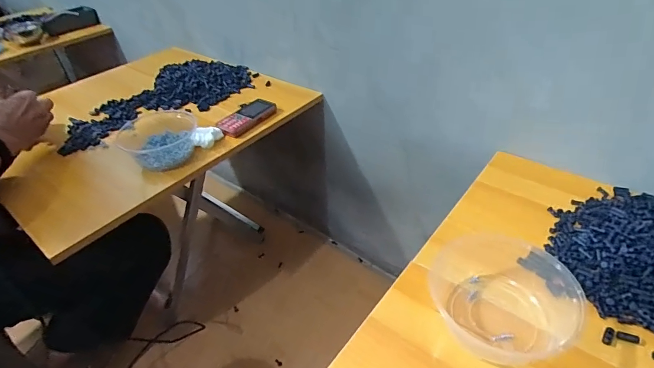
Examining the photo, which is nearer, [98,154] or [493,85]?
[493,85]

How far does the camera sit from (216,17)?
89.3cm

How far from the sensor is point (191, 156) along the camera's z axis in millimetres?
689

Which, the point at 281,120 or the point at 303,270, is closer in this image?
the point at 281,120

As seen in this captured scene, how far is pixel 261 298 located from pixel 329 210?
0.979ft

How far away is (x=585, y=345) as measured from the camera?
1.242 feet

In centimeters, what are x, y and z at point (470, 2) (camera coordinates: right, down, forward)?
(22.2, -28.2, 58.8)

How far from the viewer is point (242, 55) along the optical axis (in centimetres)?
96.1

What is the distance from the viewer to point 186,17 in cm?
94.5

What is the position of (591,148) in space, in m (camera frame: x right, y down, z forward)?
(0.404, -0.054, 0.580)

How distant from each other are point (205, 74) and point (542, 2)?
721mm

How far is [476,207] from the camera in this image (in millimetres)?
540

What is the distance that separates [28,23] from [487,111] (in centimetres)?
161.3

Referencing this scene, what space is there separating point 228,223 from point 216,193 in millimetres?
264

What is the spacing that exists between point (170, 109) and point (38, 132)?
253 mm

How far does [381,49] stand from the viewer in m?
0.709

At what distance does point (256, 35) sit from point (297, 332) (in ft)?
2.366

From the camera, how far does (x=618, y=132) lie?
0.553 metres

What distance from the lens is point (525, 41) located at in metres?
0.588

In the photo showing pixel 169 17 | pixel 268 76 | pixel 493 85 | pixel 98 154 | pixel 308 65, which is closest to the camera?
pixel 493 85

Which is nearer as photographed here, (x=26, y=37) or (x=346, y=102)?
(x=346, y=102)

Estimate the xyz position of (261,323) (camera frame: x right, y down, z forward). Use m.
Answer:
(-0.166, 0.351, 0.957)

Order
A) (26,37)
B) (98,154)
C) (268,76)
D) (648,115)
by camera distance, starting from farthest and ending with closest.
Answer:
(26,37)
(268,76)
(98,154)
(648,115)
